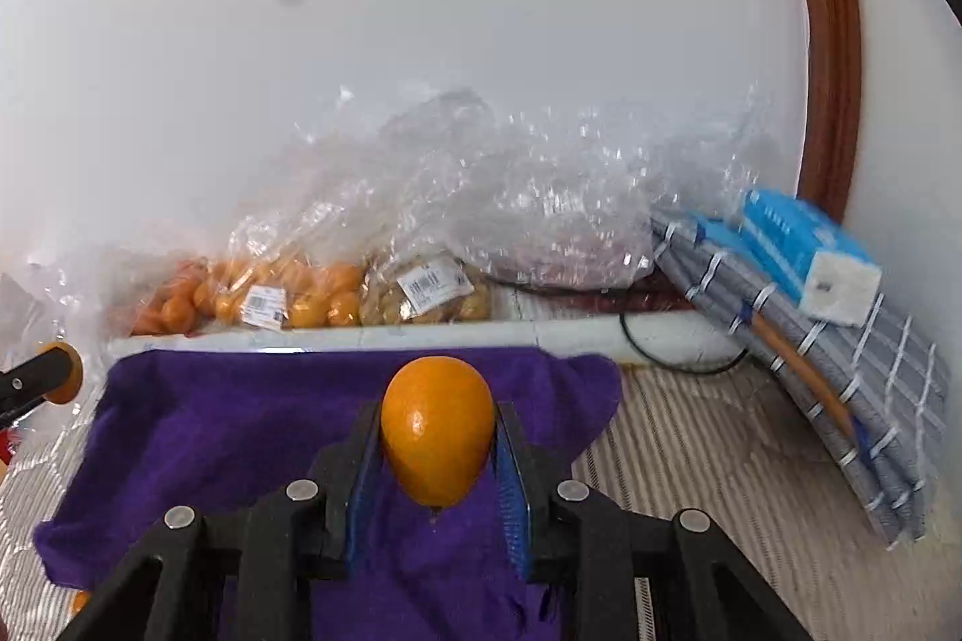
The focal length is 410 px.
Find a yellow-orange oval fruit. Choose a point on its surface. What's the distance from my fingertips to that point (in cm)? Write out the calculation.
Where the fingertips would meet: at (440, 421), depth ≈ 12.9 cm
Yellow-orange oval fruit: at (438, 410), depth ≈ 10.1 cm
Ahead = object depth - fingertip depth = 10.1 - 12.9 = -2.8 cm
Right of the fingertips ≈ -0.1 cm
Down from the fingertips ≈ -1.1 cm
Total distance = √(ahead² + right² + down²) = √((-2.8)² + (-0.1)² + (-1.1)²) = 3.0 cm
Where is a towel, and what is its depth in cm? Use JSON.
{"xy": [434, 630], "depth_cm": 14.9}
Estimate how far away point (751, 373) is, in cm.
24.6
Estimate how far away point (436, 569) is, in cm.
17.5
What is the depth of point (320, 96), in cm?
34.1
